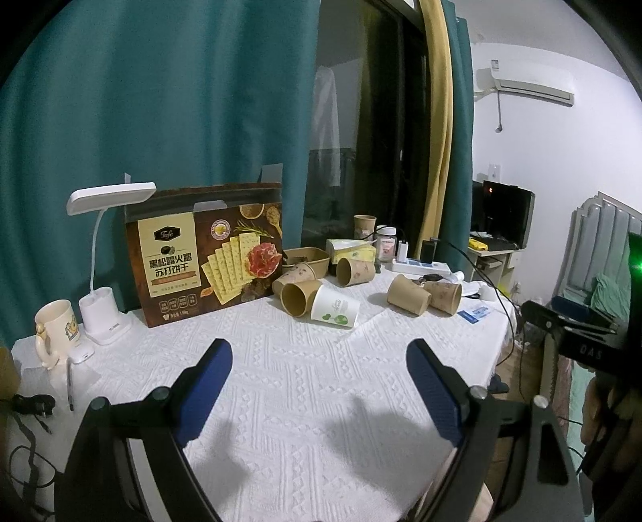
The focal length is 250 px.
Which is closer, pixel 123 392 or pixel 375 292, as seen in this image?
pixel 123 392

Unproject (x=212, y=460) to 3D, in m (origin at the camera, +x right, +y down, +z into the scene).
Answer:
(-0.116, 0.206, 0.194)

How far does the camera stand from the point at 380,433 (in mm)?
250

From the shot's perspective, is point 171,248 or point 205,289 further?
point 205,289

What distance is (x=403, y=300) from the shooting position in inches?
19.83

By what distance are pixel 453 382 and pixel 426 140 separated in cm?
128.0

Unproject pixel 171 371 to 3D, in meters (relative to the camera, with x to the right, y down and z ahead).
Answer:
(-0.229, 0.152, 0.312)

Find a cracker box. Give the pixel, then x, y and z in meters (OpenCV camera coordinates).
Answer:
[202,251], at (-0.223, -0.042, 0.435)

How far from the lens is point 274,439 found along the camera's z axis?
0.777 ft

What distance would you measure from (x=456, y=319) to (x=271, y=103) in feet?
2.191

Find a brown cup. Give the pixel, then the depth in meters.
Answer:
(298, 296), 0.510 meters

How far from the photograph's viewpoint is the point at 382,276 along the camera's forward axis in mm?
704

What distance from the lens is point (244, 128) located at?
508 millimetres

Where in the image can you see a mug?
(53, 325)

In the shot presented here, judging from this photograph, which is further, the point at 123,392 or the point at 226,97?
the point at 226,97

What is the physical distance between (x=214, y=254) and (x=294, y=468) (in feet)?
1.296

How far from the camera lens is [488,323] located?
468 mm

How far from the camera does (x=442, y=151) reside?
93.7cm

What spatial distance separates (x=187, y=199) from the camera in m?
0.388

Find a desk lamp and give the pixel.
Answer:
[108,193]

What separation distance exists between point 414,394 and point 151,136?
2.205ft
